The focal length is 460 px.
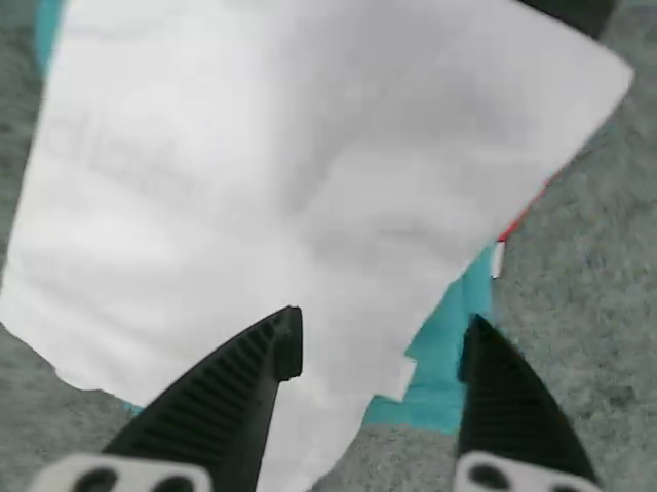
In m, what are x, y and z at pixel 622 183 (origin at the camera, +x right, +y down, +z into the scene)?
(0.127, -0.028, 0.209)

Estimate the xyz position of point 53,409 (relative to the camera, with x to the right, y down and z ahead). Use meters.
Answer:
(-0.143, 0.082, 0.232)

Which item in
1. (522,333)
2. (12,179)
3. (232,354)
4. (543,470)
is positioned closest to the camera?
(543,470)

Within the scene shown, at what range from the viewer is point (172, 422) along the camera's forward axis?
8.5 centimetres

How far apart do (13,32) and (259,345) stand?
17.0 centimetres

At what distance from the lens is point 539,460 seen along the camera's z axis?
0.077 meters

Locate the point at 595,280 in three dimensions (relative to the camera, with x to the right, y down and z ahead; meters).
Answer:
(0.122, 0.016, 0.221)

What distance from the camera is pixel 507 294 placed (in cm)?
22.2

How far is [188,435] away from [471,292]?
10.5cm

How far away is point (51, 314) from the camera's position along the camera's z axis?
6.59 inches

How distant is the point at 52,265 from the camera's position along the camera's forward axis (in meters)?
0.162

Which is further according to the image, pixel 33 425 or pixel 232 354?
pixel 33 425

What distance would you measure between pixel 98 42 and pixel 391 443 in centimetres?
21.9

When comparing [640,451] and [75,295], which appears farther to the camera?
[640,451]

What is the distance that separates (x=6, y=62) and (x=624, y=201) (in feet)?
0.885

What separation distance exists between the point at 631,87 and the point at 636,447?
0.188 meters

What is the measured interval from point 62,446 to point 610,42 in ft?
1.049

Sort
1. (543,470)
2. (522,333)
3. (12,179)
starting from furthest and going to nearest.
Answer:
(522,333) → (12,179) → (543,470)

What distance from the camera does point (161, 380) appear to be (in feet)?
0.566

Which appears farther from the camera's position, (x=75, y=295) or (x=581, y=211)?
(x=581, y=211)

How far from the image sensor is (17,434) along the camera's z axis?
0.236 metres

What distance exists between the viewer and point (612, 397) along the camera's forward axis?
24.0 centimetres

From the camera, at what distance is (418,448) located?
0.246 metres
